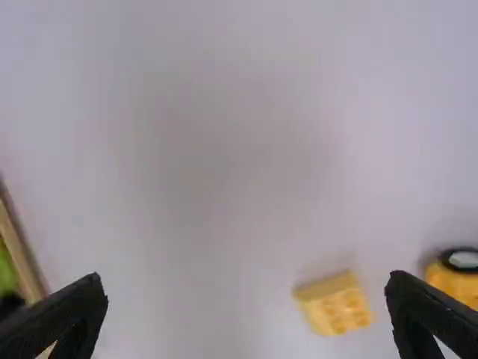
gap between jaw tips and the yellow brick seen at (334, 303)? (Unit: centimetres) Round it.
13
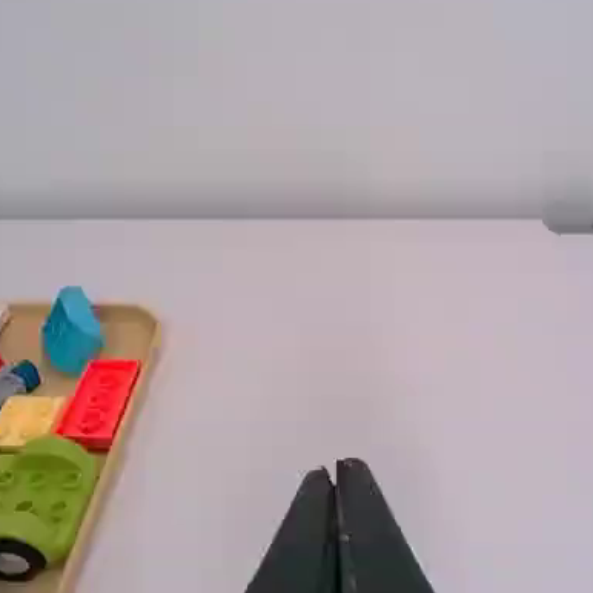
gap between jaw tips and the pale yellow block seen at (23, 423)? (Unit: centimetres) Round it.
28
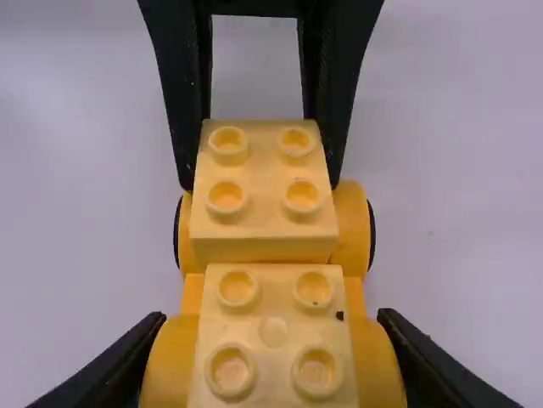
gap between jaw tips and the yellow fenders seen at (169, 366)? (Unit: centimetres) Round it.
3
